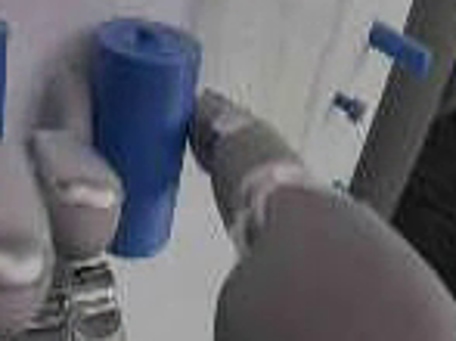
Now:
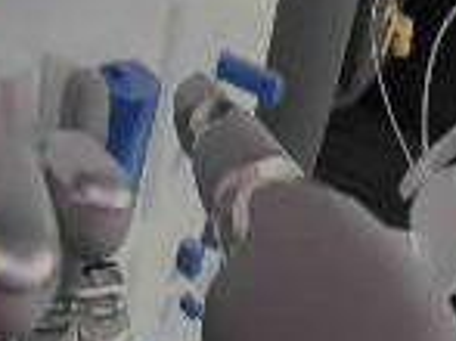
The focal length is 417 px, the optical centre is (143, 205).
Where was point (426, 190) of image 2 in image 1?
out of view
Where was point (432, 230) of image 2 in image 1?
out of view
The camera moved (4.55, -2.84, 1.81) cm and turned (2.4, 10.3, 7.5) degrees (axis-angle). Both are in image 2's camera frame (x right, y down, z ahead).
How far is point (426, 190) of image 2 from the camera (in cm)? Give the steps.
In image 1: out of view, so can't triangulate
Estimated depth ~ 29.1 cm
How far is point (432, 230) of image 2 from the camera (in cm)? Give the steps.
In image 1: out of view, so can't triangulate
Estimated depth ~ 28.1 cm
